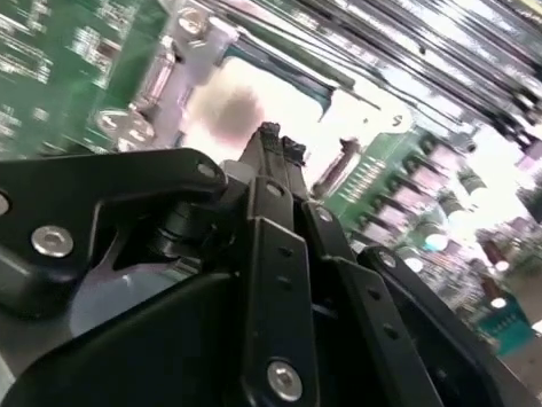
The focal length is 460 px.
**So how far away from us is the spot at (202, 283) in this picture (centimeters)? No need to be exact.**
It's 8 cm away.

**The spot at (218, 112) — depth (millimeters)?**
It's about 162 mm away.

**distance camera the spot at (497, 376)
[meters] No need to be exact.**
I'd say 0.09 m.

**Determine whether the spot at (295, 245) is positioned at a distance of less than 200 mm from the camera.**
yes

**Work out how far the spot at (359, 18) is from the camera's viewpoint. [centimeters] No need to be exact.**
About 15 cm from the camera.

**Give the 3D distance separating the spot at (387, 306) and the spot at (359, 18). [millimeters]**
About 99 mm, straight-line.

